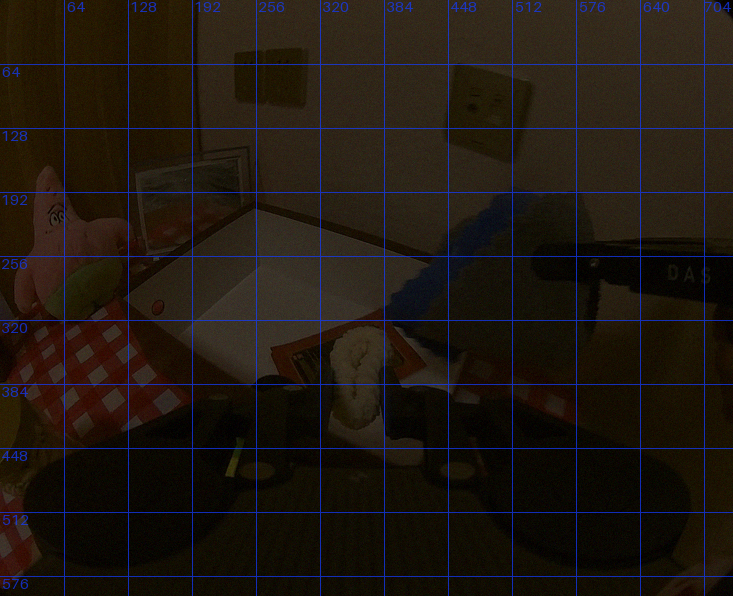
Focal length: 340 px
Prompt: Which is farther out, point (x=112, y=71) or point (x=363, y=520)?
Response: Point (x=112, y=71).

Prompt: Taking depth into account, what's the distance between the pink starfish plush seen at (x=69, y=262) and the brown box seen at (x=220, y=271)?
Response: Roughly 0.236 m.

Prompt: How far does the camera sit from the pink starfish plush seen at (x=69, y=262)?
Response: Roughly 0.350 m.

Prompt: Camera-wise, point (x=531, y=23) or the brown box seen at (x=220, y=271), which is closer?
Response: Point (x=531, y=23).

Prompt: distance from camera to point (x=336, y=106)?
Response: Roughly 0.398 m.

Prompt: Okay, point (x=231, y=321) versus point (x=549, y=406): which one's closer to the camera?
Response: Point (x=549, y=406).

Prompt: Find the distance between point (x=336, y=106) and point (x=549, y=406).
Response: Roughly 0.466 m.

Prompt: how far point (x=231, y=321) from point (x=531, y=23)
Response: Roughly 0.496 m.

